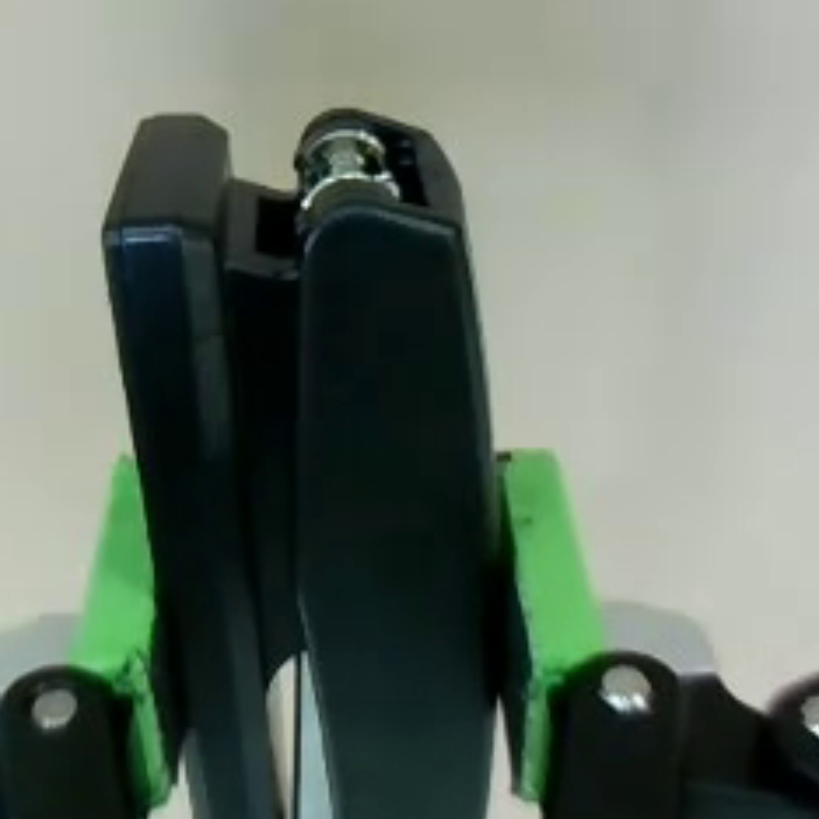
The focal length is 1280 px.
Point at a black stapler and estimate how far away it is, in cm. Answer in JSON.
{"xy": [351, 446], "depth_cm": 11.7}
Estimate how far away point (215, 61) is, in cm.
25.6
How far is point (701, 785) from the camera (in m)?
0.094
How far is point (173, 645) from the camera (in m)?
0.123
